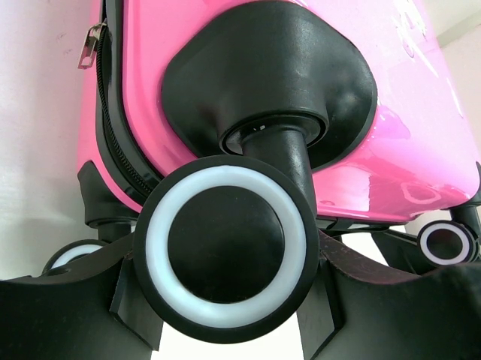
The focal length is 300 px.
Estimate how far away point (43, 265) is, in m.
0.080
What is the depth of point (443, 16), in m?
0.672
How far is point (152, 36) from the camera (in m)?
0.118
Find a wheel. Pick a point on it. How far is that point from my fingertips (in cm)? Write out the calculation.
Where the fingertips would meet: at (231, 216), depth ≈ 14.9 cm
Wheel: at (226, 238), depth ≈ 9.2 cm
Forward = object depth - fingertip depth = 9.2 - 14.9 = -5.7 cm
Right of the fingertips ≈ 0.1 cm
Down from the fingertips ≈ 0.1 cm
Distance = √(forward² + right² + down²) = √((-5.7)² + 0.1² + 0.1²) = 5.7 cm
